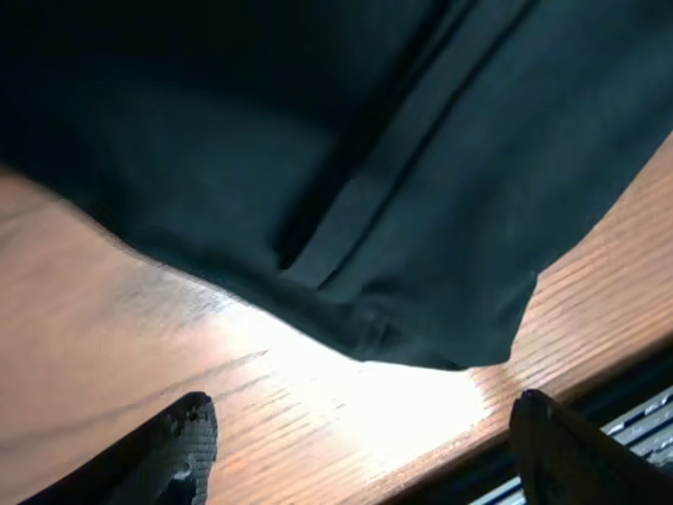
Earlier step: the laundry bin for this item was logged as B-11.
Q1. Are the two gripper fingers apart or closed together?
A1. Apart

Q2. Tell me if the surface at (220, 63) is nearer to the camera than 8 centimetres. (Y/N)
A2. N

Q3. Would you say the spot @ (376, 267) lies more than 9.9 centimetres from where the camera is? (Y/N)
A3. Y

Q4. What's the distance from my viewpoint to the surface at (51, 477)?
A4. Looks like 17.3 centimetres.

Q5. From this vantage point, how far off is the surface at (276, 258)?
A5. About 15.2 centimetres.

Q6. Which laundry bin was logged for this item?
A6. B-11

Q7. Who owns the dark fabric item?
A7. Can't tell from the photo

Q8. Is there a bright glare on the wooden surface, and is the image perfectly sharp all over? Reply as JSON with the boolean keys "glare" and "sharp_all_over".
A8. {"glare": true, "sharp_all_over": false}

